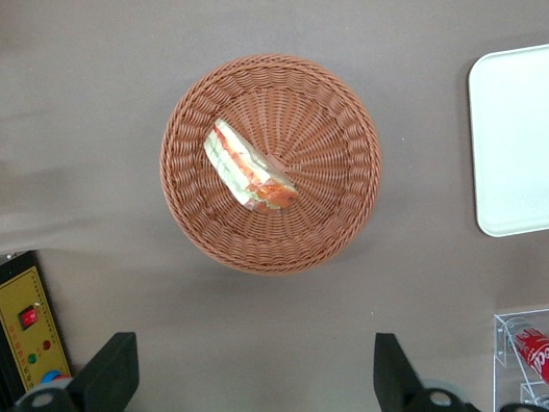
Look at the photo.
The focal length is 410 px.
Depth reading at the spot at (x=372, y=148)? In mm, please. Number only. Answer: 524
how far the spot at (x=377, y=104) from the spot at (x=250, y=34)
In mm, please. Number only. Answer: 202
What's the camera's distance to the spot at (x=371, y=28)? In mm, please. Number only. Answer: 551
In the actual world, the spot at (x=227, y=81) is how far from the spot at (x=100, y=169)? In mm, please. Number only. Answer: 233
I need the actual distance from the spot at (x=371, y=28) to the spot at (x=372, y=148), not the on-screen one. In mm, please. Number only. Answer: 170
